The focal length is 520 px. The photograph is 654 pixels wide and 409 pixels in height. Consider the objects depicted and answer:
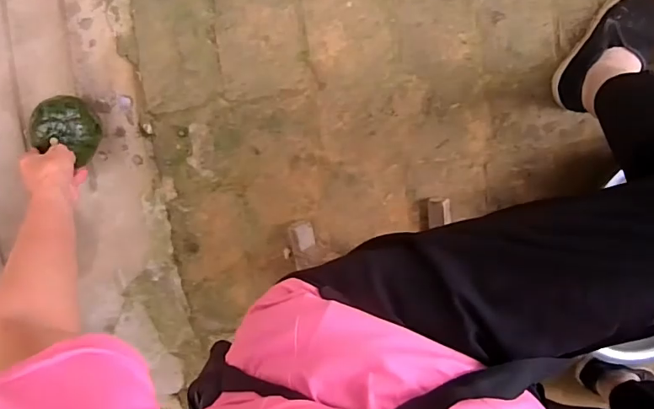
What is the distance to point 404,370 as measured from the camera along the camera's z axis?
1.099 feet

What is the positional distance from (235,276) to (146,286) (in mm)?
145

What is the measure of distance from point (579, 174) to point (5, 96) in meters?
0.865

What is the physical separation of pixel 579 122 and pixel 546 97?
0.223 ft

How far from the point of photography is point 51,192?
457 mm

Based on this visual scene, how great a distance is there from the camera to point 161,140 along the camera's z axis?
697mm

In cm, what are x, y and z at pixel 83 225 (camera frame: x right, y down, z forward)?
(-36.9, 3.3, 72.2)

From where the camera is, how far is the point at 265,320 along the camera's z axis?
404mm

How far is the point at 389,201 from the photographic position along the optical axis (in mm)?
731

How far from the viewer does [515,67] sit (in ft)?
2.190

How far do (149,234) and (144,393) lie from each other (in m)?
0.534

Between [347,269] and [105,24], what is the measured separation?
50.1 centimetres

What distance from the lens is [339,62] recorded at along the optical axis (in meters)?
0.667

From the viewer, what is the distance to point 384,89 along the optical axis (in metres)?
0.680

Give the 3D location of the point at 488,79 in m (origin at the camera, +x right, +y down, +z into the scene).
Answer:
(0.222, -0.171, 0.676)

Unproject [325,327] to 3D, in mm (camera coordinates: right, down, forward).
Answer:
(-1, 86, 358)

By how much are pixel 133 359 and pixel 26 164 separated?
1.172ft

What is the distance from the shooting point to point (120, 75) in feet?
2.189
